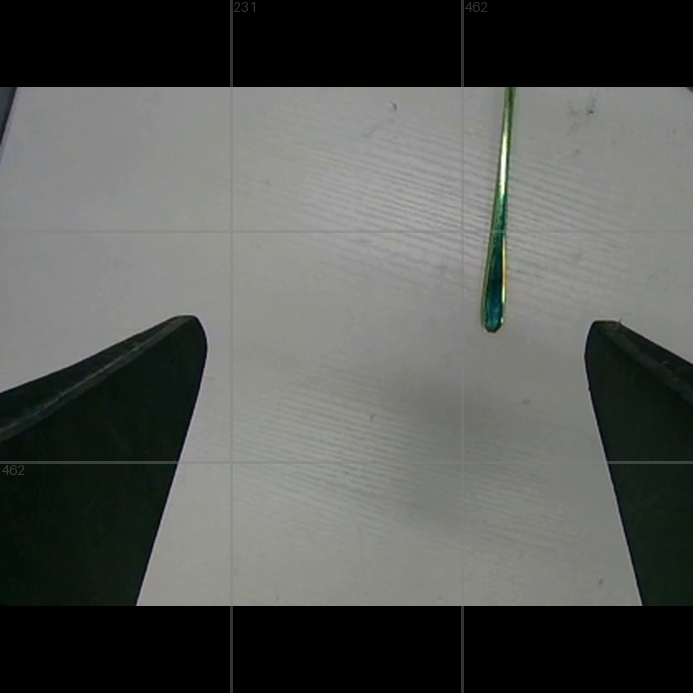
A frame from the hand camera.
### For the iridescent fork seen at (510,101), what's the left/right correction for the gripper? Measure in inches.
1.9 to the right

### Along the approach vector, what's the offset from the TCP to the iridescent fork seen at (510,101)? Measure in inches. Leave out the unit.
7.0

